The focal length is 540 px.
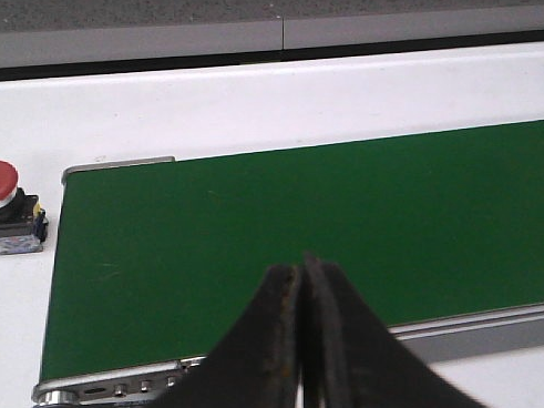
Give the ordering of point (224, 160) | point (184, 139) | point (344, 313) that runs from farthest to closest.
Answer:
point (184, 139) → point (224, 160) → point (344, 313)

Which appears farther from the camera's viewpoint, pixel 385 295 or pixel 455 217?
pixel 455 217

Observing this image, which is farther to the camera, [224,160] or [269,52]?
[269,52]

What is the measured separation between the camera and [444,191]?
384 mm

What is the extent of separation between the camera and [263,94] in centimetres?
54.2

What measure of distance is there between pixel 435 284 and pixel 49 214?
12.39 inches

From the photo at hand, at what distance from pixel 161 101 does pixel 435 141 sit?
0.894ft

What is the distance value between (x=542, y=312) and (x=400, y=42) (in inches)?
13.56

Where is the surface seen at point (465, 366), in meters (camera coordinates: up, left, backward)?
(-0.112, -0.134, -0.378)

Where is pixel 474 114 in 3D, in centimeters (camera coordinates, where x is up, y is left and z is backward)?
(8.7, -19.9, -52.2)

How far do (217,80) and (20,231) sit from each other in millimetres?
240

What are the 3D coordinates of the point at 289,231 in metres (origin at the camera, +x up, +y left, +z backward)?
(-0.018, -0.012, -0.367)

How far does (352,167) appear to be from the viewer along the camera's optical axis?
0.40 metres

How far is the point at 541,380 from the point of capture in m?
0.37

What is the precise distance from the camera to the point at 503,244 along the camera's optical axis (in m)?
0.36

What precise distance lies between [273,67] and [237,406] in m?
0.53

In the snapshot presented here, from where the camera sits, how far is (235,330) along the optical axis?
0.280 ft

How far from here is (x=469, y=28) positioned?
0.57 metres

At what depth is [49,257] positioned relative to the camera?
0.44 meters

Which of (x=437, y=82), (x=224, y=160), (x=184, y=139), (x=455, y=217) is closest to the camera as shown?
(x=455, y=217)

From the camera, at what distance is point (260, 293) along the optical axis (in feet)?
0.33

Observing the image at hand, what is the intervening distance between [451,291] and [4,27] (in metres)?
0.45
